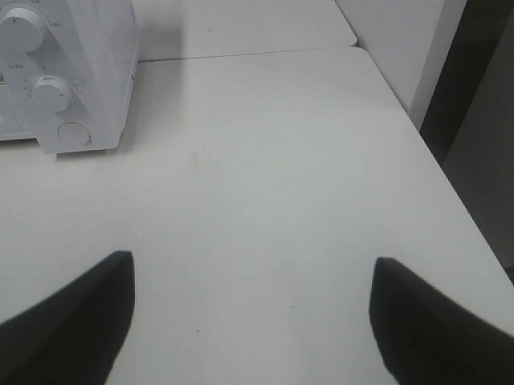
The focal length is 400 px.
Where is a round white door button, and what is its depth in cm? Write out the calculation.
Location: (72, 132)
Endpoints: (59, 133), (89, 133)
Span in pixels = 89 - 59 = 30 px
Actual span ~ 3.5 cm
Depth = focal length * actual span / span in pixels = 400 * 3.5 / 30 = 46.7 cm
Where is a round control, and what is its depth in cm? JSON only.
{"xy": [22, 27], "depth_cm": 38.1}
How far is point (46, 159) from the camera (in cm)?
52.9
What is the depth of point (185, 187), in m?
0.487
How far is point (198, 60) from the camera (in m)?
0.691
